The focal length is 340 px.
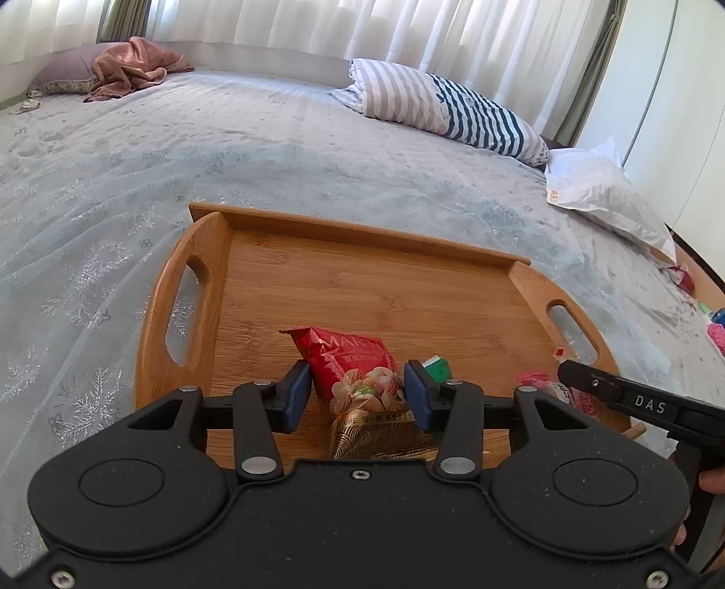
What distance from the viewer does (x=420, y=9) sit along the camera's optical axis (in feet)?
3.730

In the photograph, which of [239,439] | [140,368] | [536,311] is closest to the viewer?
[239,439]

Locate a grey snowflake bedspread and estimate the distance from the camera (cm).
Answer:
[113, 190], 25.8 cm

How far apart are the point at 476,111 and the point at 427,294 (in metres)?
1.187

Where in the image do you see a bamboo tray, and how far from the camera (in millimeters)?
(363,281), 276 millimeters

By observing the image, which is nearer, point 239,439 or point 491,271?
point 239,439

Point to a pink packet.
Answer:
[537,378]

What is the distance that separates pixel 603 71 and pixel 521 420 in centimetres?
207.4

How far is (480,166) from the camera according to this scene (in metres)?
0.891

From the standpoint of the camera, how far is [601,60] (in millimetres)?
1197

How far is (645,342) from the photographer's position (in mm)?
382

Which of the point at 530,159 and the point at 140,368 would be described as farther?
the point at 530,159

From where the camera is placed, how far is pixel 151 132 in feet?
1.442

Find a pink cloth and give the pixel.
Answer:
(132, 64)

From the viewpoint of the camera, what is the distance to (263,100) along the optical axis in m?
0.815

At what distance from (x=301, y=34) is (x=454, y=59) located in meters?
0.730

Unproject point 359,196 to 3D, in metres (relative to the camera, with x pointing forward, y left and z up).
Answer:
(0.422, 0.003, 0.114)

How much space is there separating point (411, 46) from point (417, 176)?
3.932ft

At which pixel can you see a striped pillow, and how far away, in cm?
(435, 104), 105.1 cm

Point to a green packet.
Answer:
(437, 366)

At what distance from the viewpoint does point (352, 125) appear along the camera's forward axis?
0.797m

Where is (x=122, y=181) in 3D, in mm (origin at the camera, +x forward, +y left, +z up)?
(272, 245, 107)

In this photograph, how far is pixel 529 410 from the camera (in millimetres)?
79
